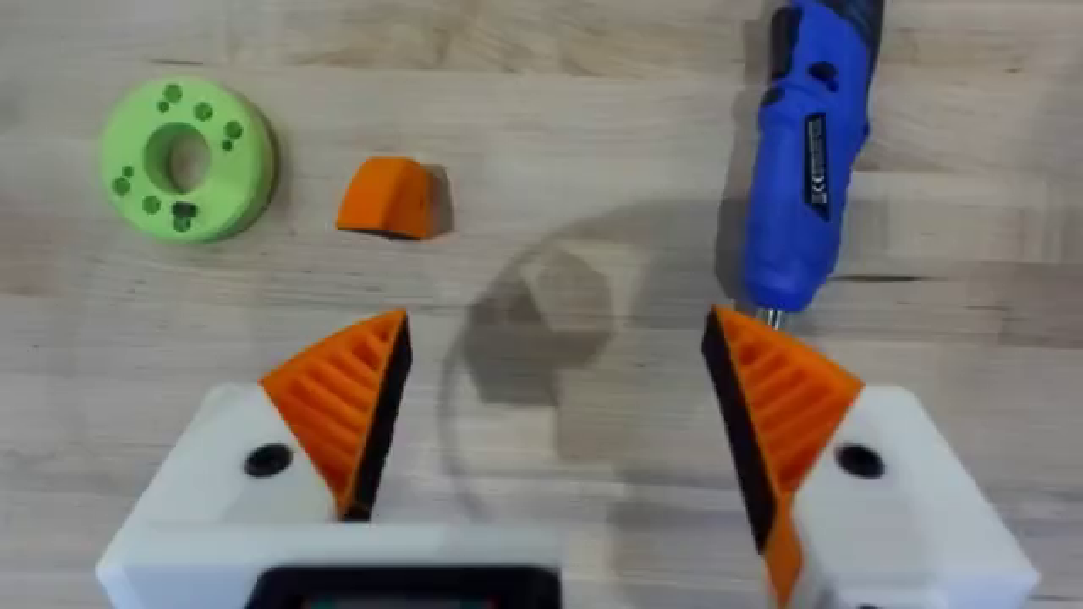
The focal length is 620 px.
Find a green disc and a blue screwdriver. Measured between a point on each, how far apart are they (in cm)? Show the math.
Green disc: at (178, 109), depth ~ 32.9 cm
Blue screwdriver: at (824, 31), depth ~ 30.0 cm
Offset in the image plane ~ 33.2 cm
Depth offset = 32.9 - 30.0 = 2.9 cm
Total distance = sqrt(offset in the image plane**2 + depth offset**2) = sqrt(33.2**2 + 2.9**2) = 33.3 cm
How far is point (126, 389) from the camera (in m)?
0.358
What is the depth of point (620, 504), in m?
0.350
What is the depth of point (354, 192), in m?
0.270
